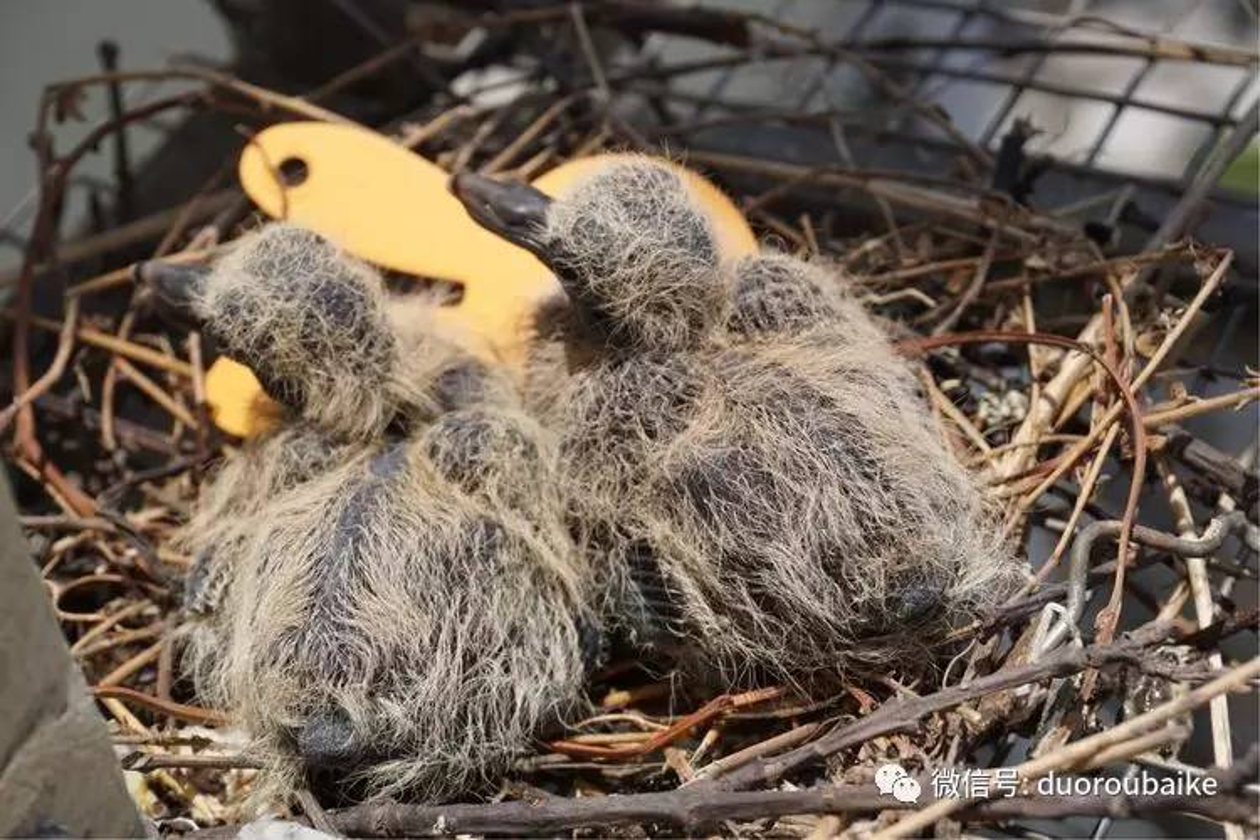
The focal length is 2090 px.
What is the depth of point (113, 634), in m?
0.291
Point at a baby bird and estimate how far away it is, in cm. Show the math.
Pixel: (377, 538)
Endpoints: (281, 225), (447, 795)
Size in pixels = sqrt((447 - 281)^2 + (795 - 225)^2) = 594 px
Actual size: about 7.6 cm
Distance = focal length * actual size / size in pixels = 2090 * 7.6 / 594 = 26.7 cm
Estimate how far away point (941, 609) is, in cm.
25.6
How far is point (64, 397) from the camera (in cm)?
33.0
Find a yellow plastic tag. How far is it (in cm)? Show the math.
Pixel: (409, 239)
Endpoints: (267, 214), (746, 229)
Size in pixels = sqrt((746 - 267)^2 + (229 - 214)^2) = 479 px
Actual size: about 7.1 cm
Distance = focal length * actual size / size in pixels = 2090 * 7.1 / 479 = 31.0 cm
